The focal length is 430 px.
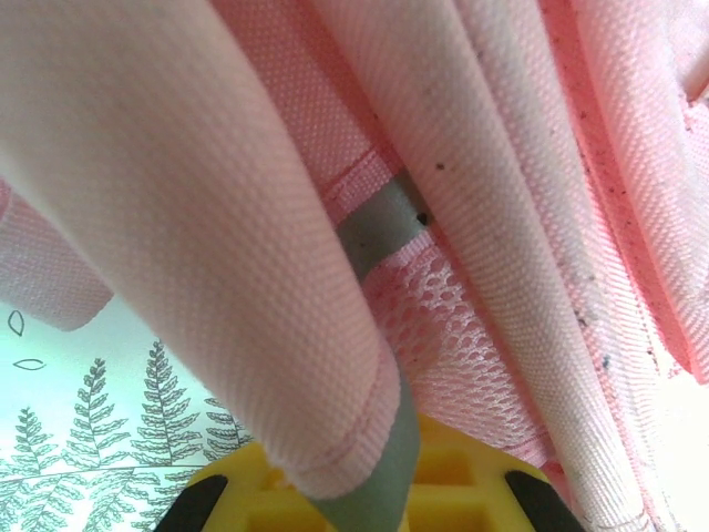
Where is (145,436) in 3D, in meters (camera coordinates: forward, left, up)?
(0.138, 0.069, -0.055)

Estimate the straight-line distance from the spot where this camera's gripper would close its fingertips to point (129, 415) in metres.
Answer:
0.09

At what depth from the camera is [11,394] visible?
0.12m

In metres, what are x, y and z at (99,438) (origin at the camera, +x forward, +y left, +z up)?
(0.130, 0.079, -0.052)

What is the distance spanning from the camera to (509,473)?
6.2 centimetres

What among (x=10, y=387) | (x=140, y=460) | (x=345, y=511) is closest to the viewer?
(x=345, y=511)

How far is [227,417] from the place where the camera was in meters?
0.15

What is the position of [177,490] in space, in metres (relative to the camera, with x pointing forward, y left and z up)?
(0.146, 0.062, -0.076)

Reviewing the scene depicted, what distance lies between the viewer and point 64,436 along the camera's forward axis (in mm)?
125

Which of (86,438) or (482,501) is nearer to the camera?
(482,501)

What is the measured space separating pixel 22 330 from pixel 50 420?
28mm

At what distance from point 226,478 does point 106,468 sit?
0.10 m

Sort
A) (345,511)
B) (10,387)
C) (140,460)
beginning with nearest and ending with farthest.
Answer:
(345,511) < (10,387) < (140,460)

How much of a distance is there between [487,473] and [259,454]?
0.115ft

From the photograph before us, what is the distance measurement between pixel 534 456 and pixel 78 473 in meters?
0.13

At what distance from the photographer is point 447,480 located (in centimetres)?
7.0

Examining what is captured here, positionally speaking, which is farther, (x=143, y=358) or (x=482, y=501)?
(x=143, y=358)

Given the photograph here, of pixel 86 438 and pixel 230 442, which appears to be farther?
pixel 230 442

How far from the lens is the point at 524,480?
0.198 feet

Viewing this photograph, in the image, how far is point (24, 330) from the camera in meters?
0.12

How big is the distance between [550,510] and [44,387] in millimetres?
131

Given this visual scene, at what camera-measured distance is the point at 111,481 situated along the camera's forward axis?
0.439 feet

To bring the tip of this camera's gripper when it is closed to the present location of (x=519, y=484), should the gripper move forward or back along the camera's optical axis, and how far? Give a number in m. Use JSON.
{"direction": "back", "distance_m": 0.035}

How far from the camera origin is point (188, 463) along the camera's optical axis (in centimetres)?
14.7

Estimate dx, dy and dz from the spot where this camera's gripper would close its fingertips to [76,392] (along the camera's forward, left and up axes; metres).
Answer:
(0.032, 0.084, -0.003)
